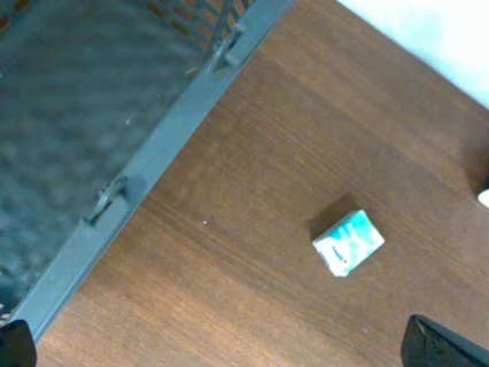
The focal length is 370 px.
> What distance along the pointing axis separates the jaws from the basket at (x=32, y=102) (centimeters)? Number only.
36.1
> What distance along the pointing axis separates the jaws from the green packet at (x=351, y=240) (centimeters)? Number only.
32.5
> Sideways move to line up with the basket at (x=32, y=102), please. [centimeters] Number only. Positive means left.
21.6
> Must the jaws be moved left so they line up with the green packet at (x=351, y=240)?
no
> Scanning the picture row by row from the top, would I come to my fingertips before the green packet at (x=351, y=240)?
no
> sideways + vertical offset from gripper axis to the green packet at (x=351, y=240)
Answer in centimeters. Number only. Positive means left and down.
(-16.0, 16.8)
